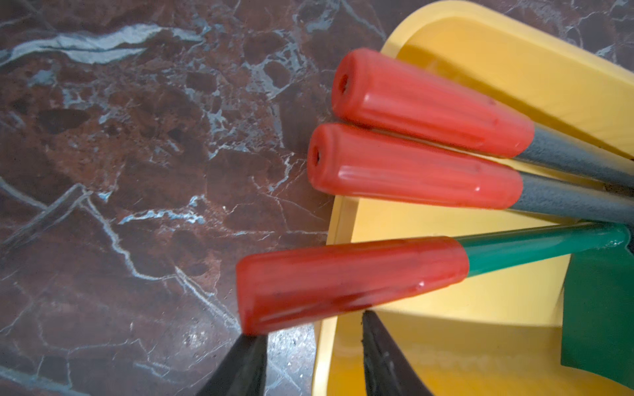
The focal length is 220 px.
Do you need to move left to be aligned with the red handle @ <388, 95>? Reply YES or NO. NO
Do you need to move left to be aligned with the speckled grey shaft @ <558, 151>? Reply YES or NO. NO
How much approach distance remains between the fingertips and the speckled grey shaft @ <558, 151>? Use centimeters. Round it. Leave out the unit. 6
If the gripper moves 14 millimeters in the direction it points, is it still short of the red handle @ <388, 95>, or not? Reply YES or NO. YES
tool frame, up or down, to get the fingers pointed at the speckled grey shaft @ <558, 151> up
